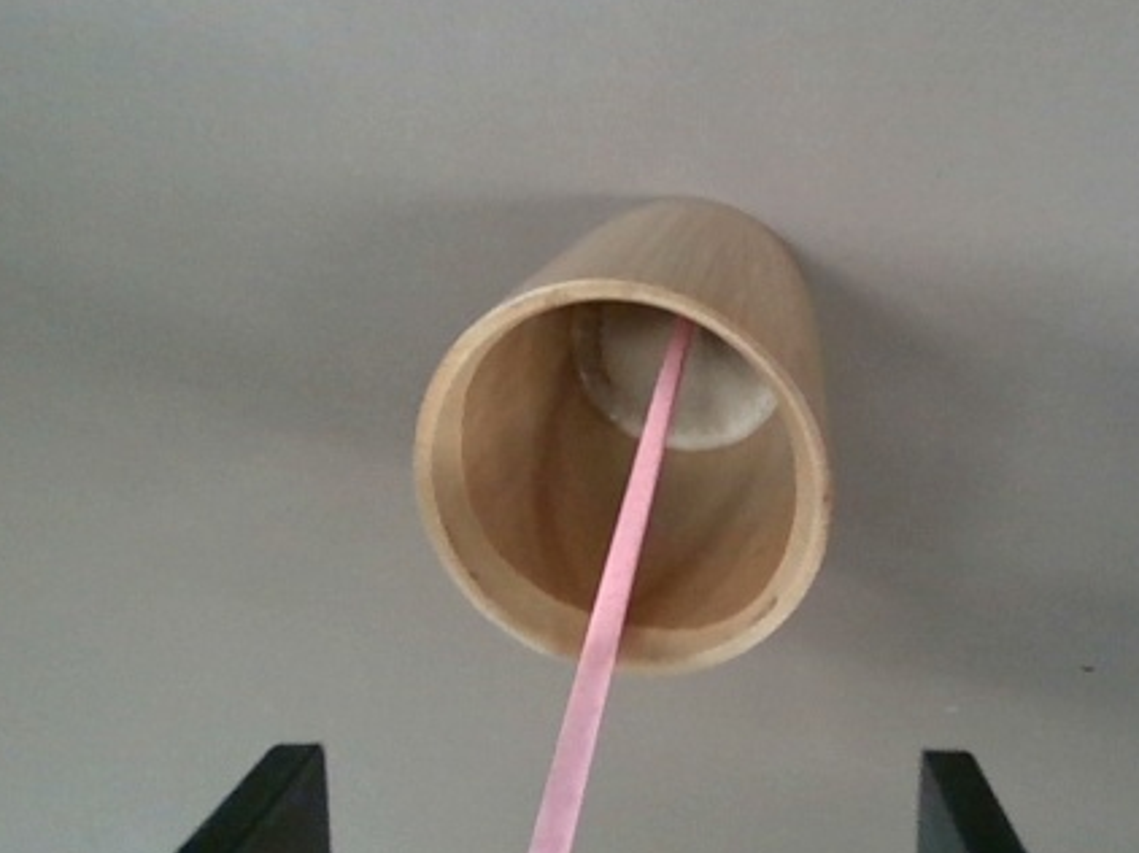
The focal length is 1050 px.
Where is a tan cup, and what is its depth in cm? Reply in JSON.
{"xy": [524, 449], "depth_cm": 26.0}
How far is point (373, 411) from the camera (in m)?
0.34
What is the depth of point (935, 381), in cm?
32.2
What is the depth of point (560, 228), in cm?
31.5
